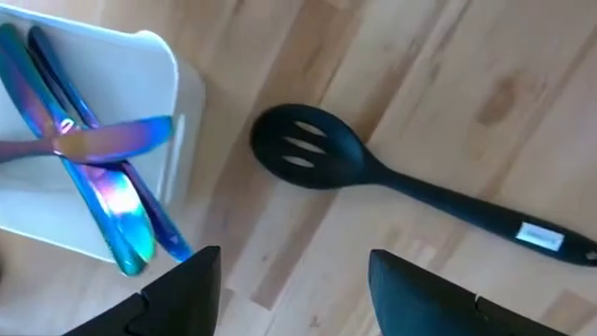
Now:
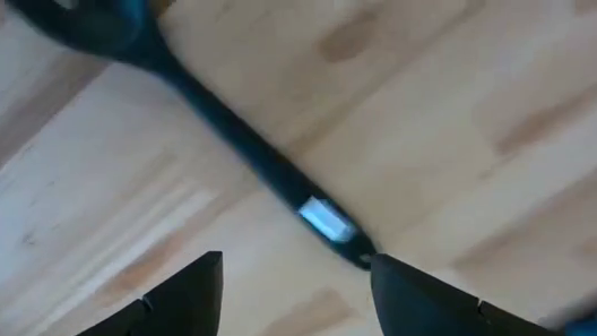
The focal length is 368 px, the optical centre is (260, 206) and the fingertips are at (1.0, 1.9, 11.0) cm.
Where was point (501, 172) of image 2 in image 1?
out of view
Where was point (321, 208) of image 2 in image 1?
[534, 228]
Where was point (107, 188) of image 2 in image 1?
[358, 266]
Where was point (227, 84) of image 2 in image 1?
[424, 169]
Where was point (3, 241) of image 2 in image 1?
[298, 329]
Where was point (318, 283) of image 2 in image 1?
[555, 287]
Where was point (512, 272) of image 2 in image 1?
out of view
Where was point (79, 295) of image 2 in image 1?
out of view
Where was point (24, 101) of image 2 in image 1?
[294, 231]
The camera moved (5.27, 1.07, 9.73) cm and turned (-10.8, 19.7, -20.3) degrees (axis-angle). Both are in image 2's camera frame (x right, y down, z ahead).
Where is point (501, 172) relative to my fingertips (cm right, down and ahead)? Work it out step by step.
In image 1: out of view, so can't triangulate
Depth by eye ≈ 21.5 cm
Right of the camera ≈ 14.3 cm
Down from the camera ≈ -2.0 cm
Offset = (right, down, depth) − fingertips = (14.3, -2.0, 21.5) − (1.0, 1.9, 11.0) = (13.3, -3.9, 10.5) cm
Between the fingers? no
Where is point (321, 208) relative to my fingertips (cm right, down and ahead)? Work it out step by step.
In image 1: (534, 228)
Lens distortion: too large to triangulate
Depth by eye ≈ 21.1 cm
Right of the camera = (x − centre x) × depth ÷ focal length = (321 − 260) × 21.1 ÷ 368 = 3.5 cm
Down from the camera = (y − centre y) × depth ÷ focal length = (208 − 206) × 21.1 ÷ 368 = 0.1 cm
Offset = (right, down, depth) − fingertips = (3.5, 0.1, 21.1) − (1.0, 1.9, 11.0) = (2.5, -1.8, 10.1) cm
Between the fingers? no
